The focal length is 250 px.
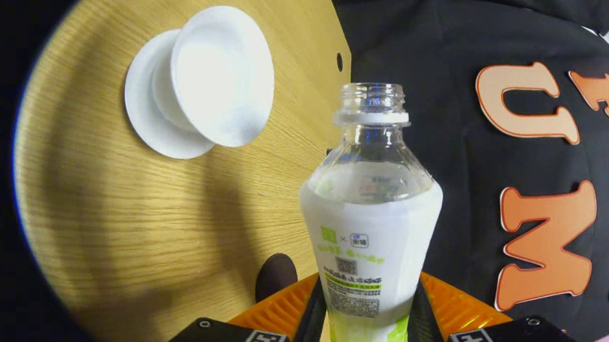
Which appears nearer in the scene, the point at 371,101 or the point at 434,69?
the point at 371,101

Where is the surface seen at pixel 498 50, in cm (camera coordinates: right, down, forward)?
(49.8, -38.7, 41.7)

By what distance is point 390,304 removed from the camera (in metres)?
0.096

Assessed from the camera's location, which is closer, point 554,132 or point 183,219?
point 183,219

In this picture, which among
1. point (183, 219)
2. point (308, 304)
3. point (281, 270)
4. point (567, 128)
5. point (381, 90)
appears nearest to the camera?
point (381, 90)

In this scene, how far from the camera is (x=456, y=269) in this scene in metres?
0.393

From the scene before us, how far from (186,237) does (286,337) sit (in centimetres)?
9.3

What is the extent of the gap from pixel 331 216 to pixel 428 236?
0.138 ft

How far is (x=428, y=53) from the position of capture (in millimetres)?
519

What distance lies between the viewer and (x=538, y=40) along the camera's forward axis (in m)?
0.341

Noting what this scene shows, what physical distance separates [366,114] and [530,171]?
54.1 centimetres

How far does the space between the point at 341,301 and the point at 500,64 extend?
706 millimetres

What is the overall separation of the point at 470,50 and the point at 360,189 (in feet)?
2.211

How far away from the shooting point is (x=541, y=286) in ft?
0.882

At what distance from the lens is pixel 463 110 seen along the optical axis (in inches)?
18.49

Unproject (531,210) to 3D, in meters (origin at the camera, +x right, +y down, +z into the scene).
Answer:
(0.473, 0.104, 0.334)

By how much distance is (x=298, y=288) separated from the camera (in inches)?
4.89

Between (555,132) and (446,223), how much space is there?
397 millimetres

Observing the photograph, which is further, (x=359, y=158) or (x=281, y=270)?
(x=281, y=270)

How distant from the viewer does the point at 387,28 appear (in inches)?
22.41

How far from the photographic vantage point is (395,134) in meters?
0.090

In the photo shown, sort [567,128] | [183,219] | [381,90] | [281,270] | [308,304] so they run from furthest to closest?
[567,128] → [281,270] → [183,219] → [308,304] → [381,90]

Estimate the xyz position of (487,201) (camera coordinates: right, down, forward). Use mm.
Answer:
(380, 76, 396)
